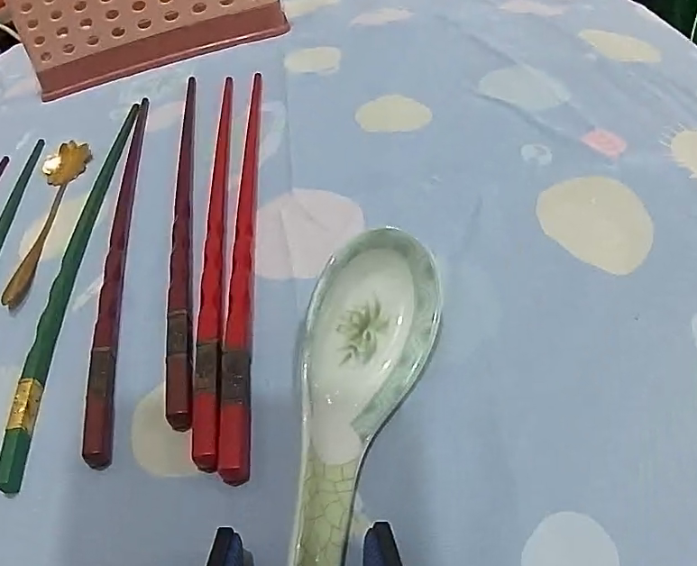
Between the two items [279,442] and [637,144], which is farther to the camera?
[637,144]

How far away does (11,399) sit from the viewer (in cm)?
16.3

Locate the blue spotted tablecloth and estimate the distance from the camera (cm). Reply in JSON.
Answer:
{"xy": [663, 378], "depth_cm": 14.1}

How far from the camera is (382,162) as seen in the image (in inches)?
8.79

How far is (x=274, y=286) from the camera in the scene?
0.181 m

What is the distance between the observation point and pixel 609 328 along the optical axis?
0.155 metres

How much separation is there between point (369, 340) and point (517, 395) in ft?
0.139

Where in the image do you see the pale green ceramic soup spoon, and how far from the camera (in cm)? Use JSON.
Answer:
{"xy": [356, 378], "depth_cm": 14.5}

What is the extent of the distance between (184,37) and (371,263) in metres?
0.277

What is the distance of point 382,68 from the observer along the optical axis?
291 mm

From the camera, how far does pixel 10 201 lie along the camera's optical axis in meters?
0.258

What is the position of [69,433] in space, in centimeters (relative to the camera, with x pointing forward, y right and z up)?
(15.0, -8.5, -4.3)

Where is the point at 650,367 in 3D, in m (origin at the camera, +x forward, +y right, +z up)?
(0.144, 0.088, -0.020)

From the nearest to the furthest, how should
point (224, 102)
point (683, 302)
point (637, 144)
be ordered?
point (683, 302), point (637, 144), point (224, 102)

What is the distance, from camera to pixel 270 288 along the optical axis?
0.181 m

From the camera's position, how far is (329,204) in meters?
0.208

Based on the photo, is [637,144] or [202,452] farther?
[637,144]

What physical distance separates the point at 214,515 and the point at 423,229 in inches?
4.56

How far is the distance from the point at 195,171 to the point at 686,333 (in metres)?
0.203
